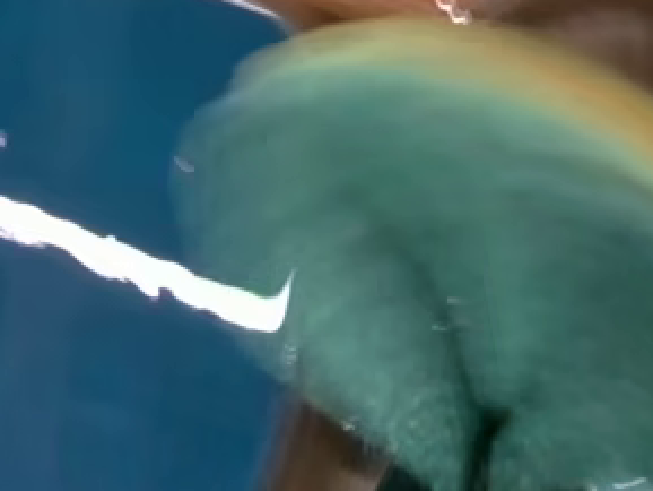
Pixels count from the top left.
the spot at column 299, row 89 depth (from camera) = 0.155m.
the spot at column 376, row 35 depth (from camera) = 0.151m.
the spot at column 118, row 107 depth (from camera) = 0.176m.
